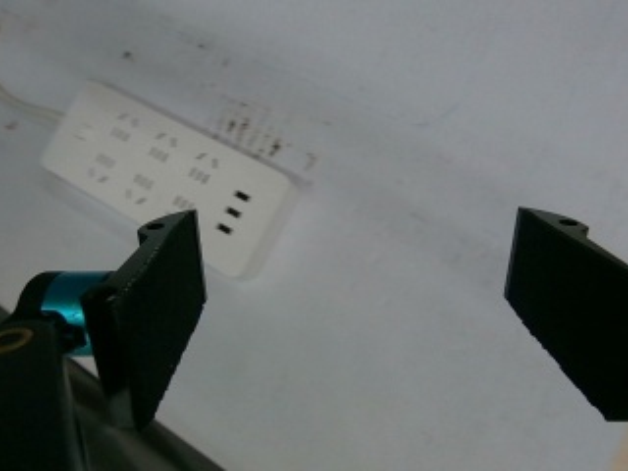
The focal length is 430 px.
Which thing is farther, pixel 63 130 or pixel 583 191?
pixel 63 130

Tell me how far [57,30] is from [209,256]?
297 mm

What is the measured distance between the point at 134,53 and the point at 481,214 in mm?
338

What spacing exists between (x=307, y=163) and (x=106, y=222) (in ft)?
0.603

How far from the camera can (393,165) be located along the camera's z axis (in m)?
0.331

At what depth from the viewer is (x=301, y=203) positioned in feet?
1.121

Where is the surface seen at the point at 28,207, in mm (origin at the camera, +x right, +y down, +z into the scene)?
(-264, -26, 391)

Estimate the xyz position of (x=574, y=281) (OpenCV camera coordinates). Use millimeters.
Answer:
(51, 9, 83)

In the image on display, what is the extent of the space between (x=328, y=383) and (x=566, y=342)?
24.8 cm

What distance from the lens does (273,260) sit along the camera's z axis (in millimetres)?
339

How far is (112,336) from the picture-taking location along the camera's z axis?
67 mm

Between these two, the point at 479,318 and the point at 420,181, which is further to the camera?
the point at 420,181

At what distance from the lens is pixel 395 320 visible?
31.3 cm

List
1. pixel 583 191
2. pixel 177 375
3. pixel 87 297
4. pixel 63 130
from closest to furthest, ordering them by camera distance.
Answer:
pixel 87 297
pixel 583 191
pixel 177 375
pixel 63 130

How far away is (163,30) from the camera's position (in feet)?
1.289

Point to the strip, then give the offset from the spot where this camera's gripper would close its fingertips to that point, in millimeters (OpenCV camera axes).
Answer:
(167,185), offset (-124, -46, 225)

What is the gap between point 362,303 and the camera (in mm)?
320

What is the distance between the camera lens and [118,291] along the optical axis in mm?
69
